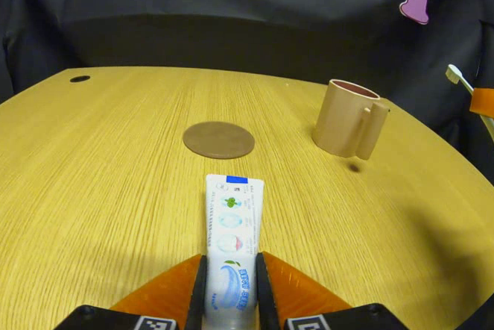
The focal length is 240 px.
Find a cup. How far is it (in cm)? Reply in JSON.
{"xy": [353, 113], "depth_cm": 26.2}
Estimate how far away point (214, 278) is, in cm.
12.0
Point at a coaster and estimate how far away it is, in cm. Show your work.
Pixel: (214, 139)
Edges: (183, 140), (254, 140)
Size in the image = 254 - 183 = 71 px
True size ≈ 8.8 cm
Depth = focal length × true size / size in the image = 240 × 8.8 / 71 = 29.7 cm
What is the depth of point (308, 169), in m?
0.267
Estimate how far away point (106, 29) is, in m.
0.475
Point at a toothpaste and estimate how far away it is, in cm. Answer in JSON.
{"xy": [234, 192], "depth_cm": 15.9}
